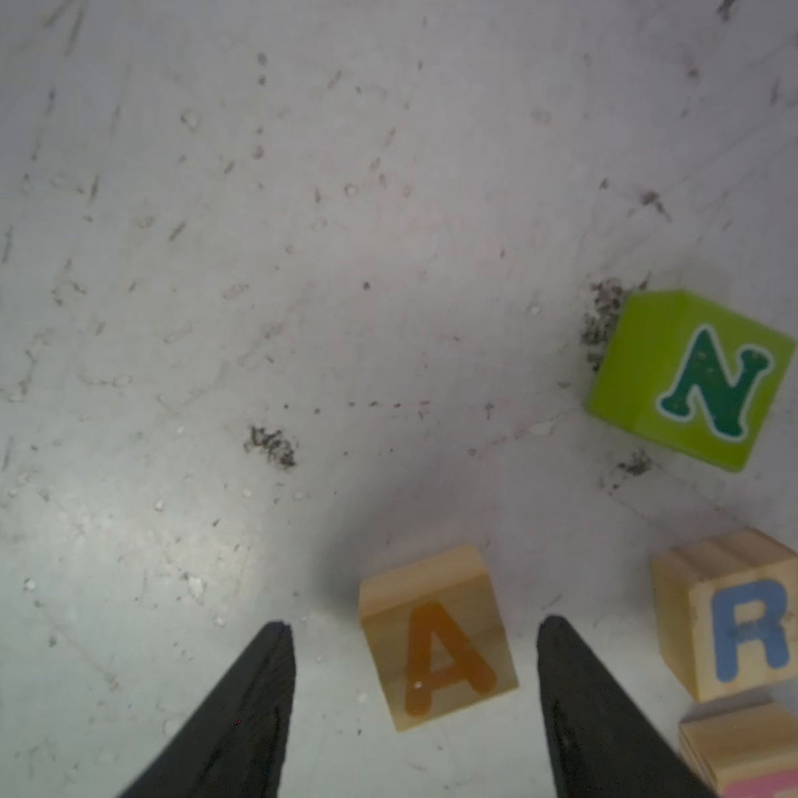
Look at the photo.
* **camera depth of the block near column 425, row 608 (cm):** 10.0
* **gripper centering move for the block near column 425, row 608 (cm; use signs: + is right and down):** (0.3, -0.3)
